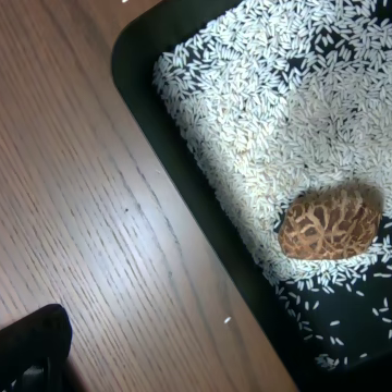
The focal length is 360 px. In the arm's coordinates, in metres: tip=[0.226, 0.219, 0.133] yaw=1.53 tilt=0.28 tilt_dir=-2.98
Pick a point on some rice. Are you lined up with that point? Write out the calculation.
Rice: at (321, 109)
Going straight down, the gripper lands at: (247, 210)
Offset right in the picture ≈ 0.045 m
Offset up in the picture ≈ 0.064 m
Picture right, in the arm's axes = (cos(yaw), sin(yaw)) = (cos(1.53), sin(1.53)) = (0.041, 0.999)
Picture up, in the arm's axes = (-sin(yaw), cos(yaw)) = (-0.999, 0.041)
Move = offset right × picture right + offset up × picture up = 0.045 × (0.041, 0.999) + 0.064 × (-0.999, 0.041) = (-0.062, 0.048) m
New position = tip + move = (0.226, 0.219) + (-0.062, 0.048) = (0.164, 0.267) m
Distance to move = √((-0.062)² + 0.048²) = 0.078 m
Lined up (within 0.02 m)? 0.078 ≥ 0.02, so no
